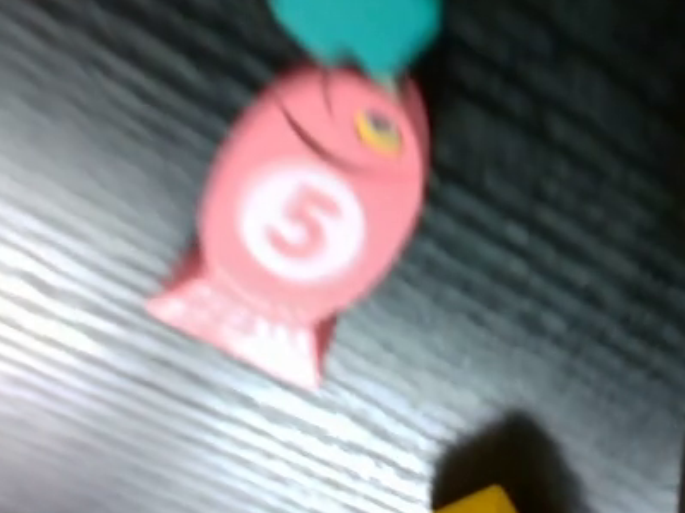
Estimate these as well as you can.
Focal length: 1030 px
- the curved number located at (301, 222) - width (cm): 1.5
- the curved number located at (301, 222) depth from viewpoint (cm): 12.2
